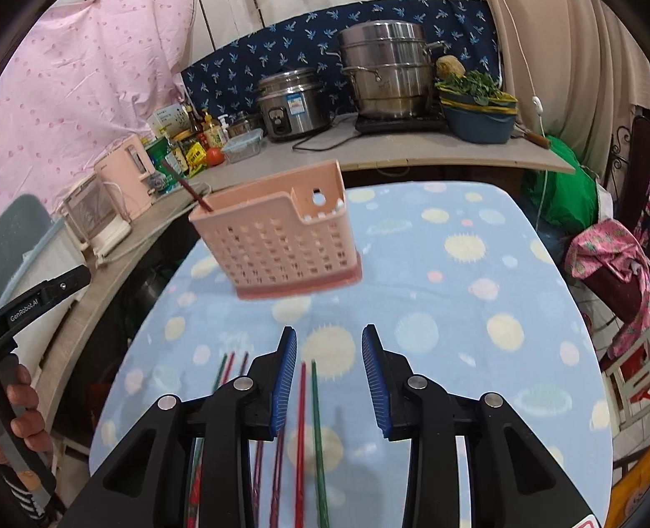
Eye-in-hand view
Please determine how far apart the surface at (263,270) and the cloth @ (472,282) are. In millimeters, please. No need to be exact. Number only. 266
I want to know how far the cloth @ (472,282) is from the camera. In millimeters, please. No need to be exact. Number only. 284
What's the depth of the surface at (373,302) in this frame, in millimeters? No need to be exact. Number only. 303
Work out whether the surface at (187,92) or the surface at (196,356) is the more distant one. surface at (187,92)
